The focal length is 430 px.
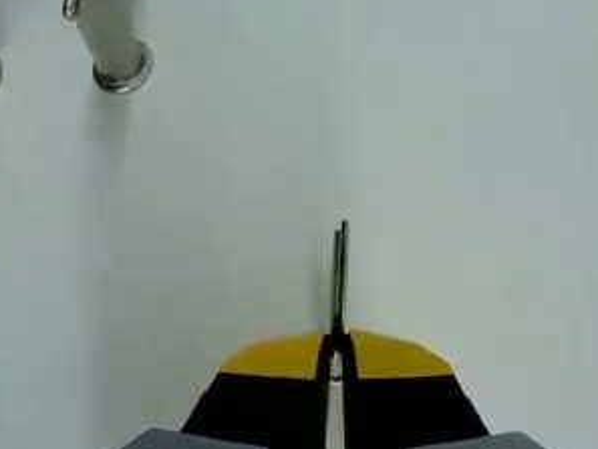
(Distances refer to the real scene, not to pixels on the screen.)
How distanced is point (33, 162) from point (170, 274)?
0.074m

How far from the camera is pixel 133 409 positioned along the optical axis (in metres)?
0.137

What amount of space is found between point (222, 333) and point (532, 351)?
4.98 inches

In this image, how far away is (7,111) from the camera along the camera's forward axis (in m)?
0.151

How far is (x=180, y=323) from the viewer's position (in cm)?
14.6

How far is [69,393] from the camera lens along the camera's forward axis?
5.31 inches

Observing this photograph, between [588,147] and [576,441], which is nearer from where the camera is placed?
[576,441]

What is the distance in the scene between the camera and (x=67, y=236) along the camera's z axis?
146 millimetres

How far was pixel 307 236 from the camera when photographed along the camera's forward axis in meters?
0.158

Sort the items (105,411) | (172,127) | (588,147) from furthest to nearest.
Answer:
(588,147) > (172,127) > (105,411)

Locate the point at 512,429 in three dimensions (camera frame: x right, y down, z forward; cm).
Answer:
(8.7, 9.2, 15.1)

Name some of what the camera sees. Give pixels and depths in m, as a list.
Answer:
- loose cotter pin [341,272]: 0.154 m

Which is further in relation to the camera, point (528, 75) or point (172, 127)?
point (528, 75)

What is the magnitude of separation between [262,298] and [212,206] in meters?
0.038

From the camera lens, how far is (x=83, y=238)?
0.147m

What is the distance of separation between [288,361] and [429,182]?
0.336 ft

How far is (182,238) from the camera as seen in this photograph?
152mm

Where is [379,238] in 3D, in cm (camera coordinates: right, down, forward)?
(3.0, 0.6, 16.1)
